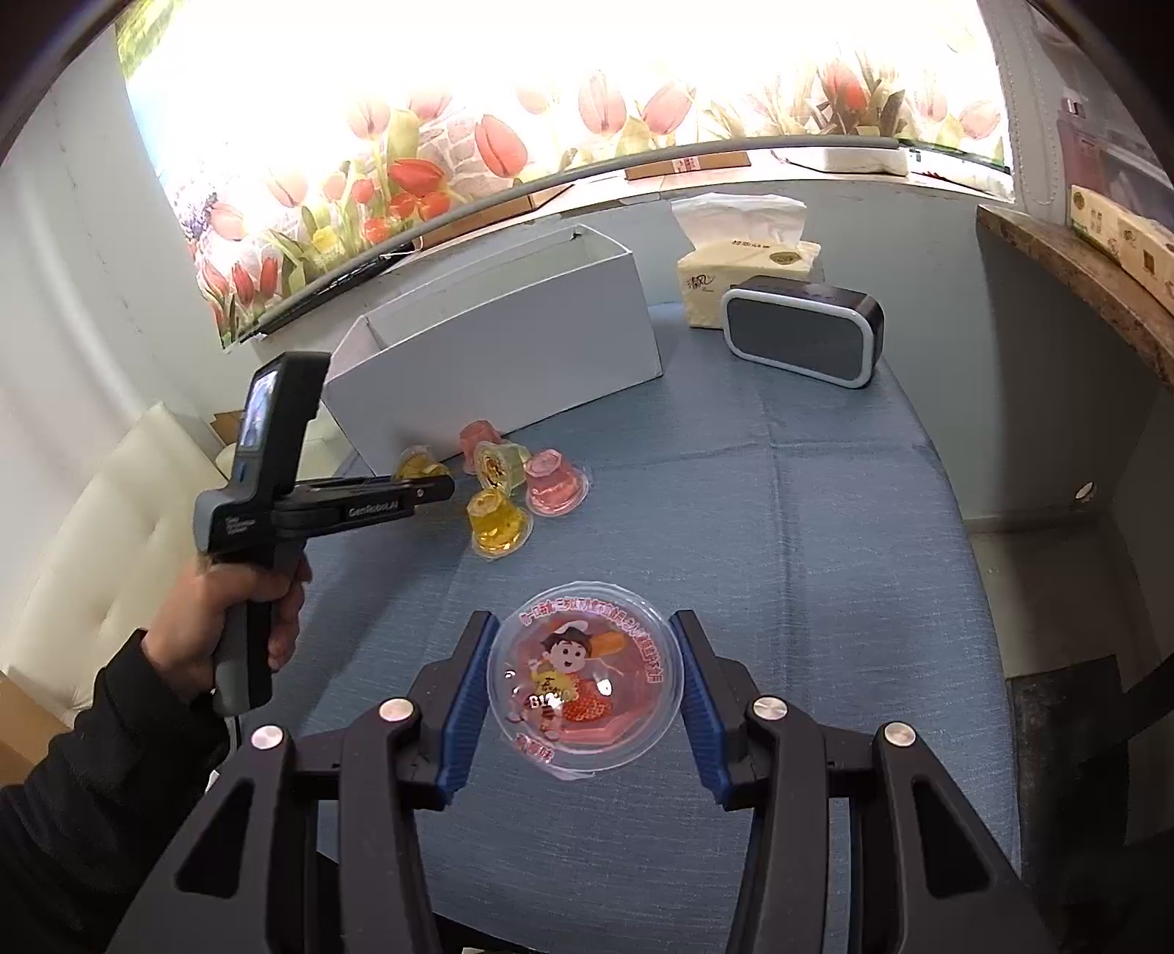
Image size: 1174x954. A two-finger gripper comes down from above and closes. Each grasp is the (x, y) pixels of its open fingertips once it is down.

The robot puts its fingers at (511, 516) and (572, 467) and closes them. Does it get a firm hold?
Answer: No

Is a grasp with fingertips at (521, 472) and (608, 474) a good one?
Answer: No

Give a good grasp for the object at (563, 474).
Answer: [[545, 525], [573, 454]]

